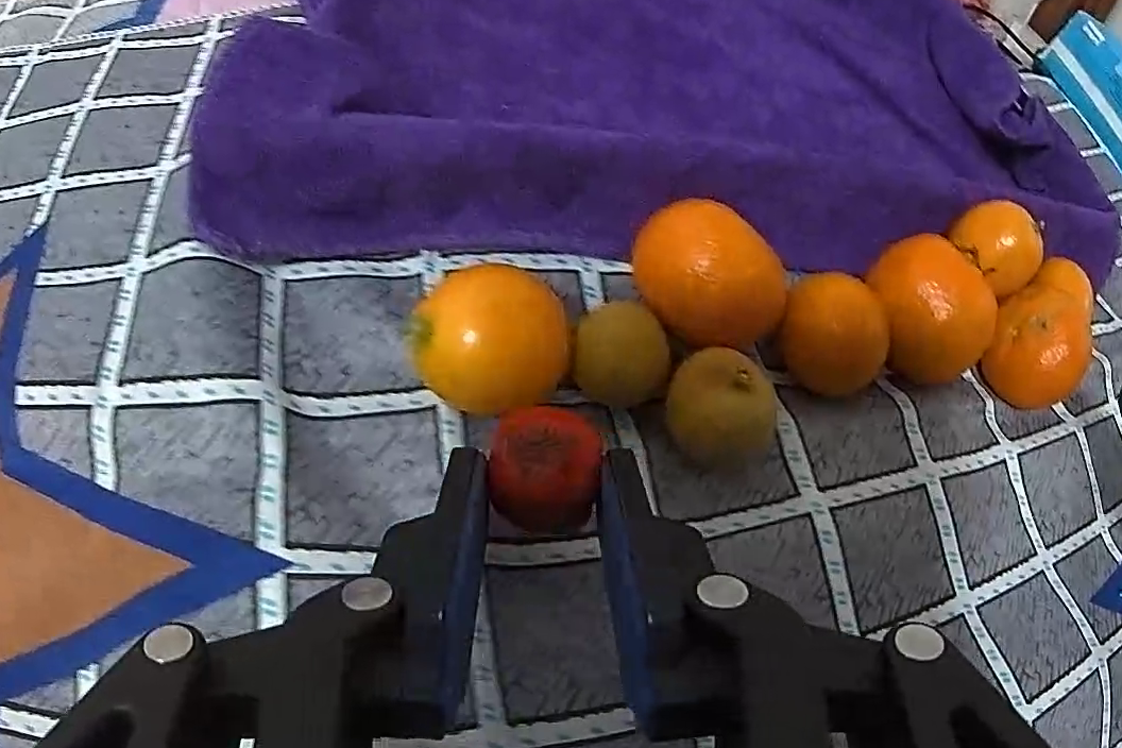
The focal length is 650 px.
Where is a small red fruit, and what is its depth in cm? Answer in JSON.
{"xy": [543, 466], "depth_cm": 11.2}
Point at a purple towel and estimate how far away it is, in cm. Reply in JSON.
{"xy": [605, 98], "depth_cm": 22.1}
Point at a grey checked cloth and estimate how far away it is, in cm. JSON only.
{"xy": [148, 374], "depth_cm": 13.1}
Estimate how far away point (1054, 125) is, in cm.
24.2
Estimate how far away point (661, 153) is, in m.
0.159
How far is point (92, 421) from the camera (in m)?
0.122
